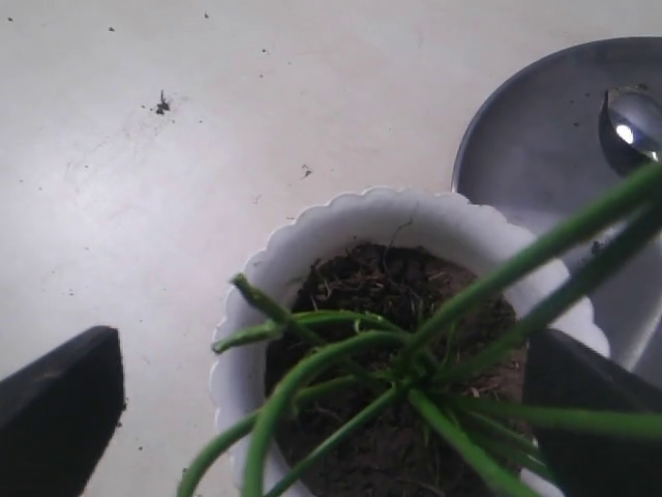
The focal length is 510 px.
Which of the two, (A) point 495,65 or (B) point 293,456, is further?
(A) point 495,65

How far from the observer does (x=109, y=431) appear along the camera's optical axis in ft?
0.37

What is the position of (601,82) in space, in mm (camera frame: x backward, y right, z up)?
(-311, 164, 89)

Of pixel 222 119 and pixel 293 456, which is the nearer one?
pixel 293 456

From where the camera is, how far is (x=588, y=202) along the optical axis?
10.85 inches

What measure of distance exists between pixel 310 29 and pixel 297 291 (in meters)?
0.23

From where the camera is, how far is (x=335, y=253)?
18.5cm

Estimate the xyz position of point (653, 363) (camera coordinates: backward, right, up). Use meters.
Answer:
(-0.236, 0.148, -0.061)

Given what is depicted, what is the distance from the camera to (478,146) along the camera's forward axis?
11.30 inches

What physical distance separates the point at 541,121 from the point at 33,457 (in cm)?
29.1

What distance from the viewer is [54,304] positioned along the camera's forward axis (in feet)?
0.87

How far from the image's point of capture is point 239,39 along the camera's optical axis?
0.35 meters

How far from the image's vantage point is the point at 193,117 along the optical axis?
1.042 feet

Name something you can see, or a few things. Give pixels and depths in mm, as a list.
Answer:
- spoon (631,128): 289 mm
- soil (362,300): 184 mm

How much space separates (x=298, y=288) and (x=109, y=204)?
0.538ft

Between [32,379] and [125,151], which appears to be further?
[125,151]

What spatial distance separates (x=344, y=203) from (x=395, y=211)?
0.02m

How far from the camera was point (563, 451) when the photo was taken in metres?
0.10
